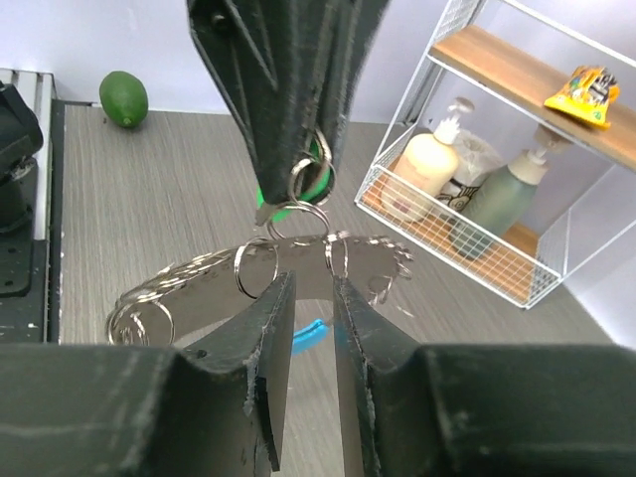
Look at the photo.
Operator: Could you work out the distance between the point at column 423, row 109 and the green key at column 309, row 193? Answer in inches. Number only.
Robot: 33.9
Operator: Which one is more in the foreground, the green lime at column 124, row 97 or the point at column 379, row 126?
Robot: green lime at column 124, row 97
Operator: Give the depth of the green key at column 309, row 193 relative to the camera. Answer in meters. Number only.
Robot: 0.135
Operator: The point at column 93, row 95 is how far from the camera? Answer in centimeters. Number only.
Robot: 63.8
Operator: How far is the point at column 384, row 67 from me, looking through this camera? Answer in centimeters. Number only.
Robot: 80.5
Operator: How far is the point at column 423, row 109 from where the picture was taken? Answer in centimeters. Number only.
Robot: 90.9
